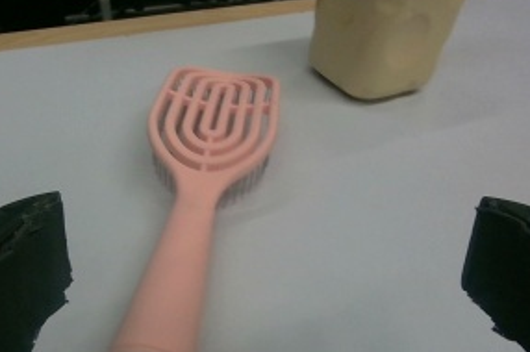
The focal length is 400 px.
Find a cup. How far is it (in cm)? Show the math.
Location: (380, 28)
Opposite edges: (312, 37), (449, 37)
Apparent size = 449 - 312 = 137 px
True size ≈ 10.0 cm
Depth = focal length · true size / apparent size = 400 · 10.0 / 137 = 29.2 cm
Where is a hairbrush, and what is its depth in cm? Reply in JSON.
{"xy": [199, 217], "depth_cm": 18.6}
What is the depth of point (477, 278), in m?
0.084
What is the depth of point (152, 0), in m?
1.638
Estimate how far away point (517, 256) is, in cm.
7.4
